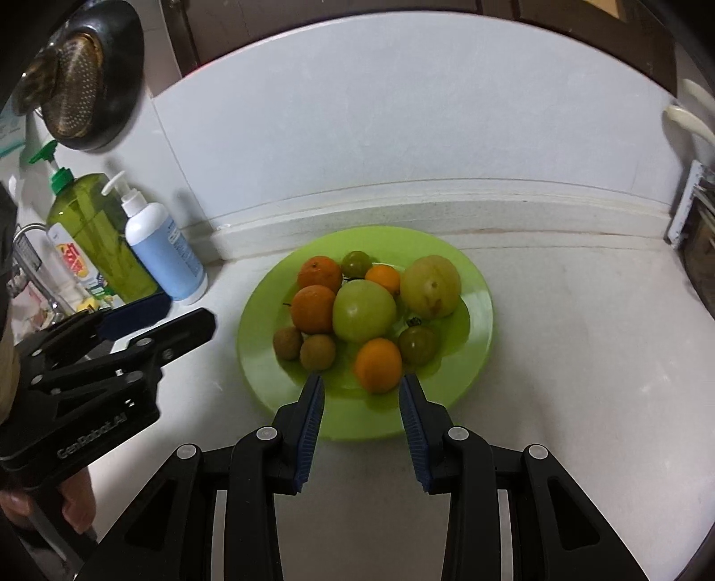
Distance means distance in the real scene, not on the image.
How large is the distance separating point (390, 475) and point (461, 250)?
0.229m

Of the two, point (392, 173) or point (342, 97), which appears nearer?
point (342, 97)

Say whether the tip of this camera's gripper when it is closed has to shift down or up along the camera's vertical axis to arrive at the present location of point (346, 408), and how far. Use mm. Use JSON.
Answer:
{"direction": "down", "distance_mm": 33}

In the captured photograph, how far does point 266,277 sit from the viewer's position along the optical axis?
0.895ft

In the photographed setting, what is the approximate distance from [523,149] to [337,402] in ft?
0.996

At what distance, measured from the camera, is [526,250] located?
0.264m

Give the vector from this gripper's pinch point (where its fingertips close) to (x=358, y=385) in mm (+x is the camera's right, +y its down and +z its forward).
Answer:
(-3, 21, 69)

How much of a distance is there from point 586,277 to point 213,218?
455 millimetres

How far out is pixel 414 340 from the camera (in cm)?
18.9

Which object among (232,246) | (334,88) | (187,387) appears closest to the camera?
(334,88)

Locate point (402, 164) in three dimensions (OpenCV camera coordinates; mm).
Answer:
(43, -147, 256)

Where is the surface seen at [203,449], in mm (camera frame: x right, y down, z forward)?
(-133, 120, 183)

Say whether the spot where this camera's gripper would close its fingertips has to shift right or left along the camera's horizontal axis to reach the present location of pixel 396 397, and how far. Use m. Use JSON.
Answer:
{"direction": "right", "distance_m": 0.023}

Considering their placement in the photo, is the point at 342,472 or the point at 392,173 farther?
the point at 392,173

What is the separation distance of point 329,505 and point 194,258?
298mm

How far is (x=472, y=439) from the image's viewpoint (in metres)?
0.070

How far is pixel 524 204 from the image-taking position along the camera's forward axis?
258mm

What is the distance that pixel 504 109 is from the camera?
191mm

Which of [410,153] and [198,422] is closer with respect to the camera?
[198,422]

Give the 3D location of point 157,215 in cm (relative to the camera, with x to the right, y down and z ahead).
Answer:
(-21.6, -9.8, 22.3)

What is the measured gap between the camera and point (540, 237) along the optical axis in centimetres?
27.3

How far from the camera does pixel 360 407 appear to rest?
0.588ft

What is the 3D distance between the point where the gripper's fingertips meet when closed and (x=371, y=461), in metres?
0.076

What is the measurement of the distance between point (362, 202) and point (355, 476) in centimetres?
26.0

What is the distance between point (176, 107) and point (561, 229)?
47.6 centimetres

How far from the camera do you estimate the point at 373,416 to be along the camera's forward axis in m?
0.171

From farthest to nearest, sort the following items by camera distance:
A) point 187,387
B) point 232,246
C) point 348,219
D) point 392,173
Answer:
point 232,246 → point 348,219 → point 392,173 → point 187,387
